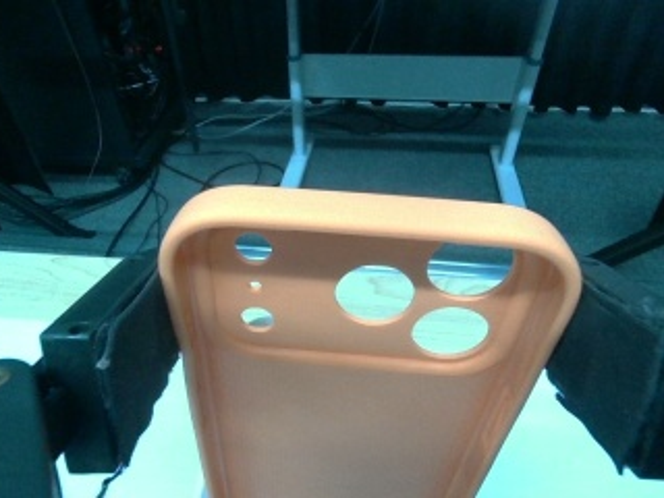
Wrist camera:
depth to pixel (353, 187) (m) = 1.62
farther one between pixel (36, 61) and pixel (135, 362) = pixel (36, 61)
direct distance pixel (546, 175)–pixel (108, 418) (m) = 1.83
